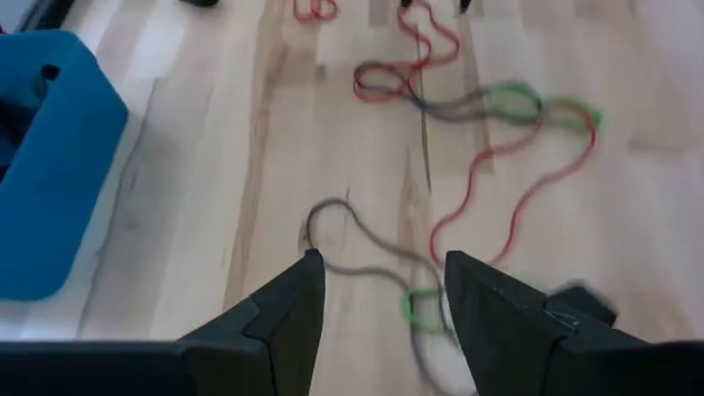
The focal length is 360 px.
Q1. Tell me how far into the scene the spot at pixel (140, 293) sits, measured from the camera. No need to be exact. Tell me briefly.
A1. 23 centimetres.

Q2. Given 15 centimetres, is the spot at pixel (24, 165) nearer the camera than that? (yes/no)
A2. no

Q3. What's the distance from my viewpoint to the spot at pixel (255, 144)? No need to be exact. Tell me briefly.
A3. That's 28 centimetres.

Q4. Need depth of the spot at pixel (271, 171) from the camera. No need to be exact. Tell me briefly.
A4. Around 26 centimetres.

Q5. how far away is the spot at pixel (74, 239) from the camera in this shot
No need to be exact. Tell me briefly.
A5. About 25 centimetres from the camera.

